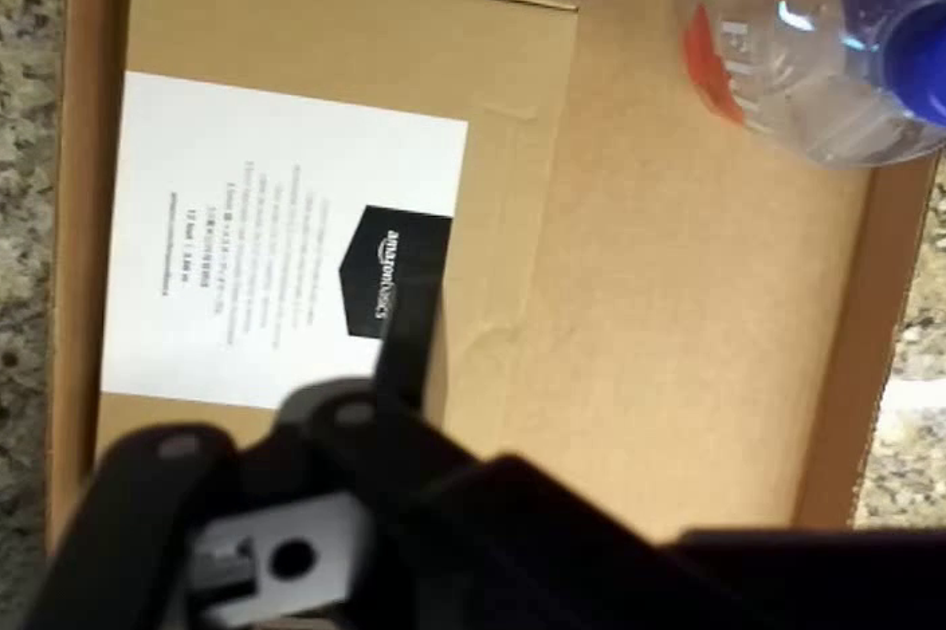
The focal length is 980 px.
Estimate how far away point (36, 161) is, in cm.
39.5
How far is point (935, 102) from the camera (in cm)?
23.3
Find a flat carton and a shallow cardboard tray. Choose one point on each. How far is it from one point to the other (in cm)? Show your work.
Flat carton: at (314, 209), depth ≈ 38.0 cm
Shallow cardboard tray: at (680, 371), depth ≈ 43.7 cm
Difference in the image plane ≈ 16.6 cm
Depth difference = 43.7 - 38.0 = 5.7 cm
Total distance = sqrt(difference in the image plane^2 + depth difference^2) = sqrt(16.6^2 + 5.7^2) = 17.6 cm
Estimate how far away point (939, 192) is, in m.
0.43
